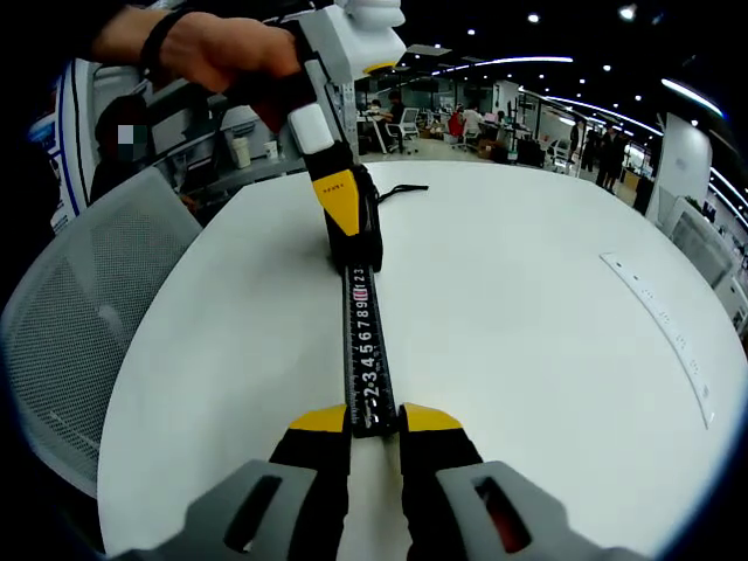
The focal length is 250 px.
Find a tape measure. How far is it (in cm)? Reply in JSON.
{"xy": [372, 408], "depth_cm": 11.2}
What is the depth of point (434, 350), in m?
0.160
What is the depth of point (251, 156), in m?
1.029
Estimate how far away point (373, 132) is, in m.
3.672
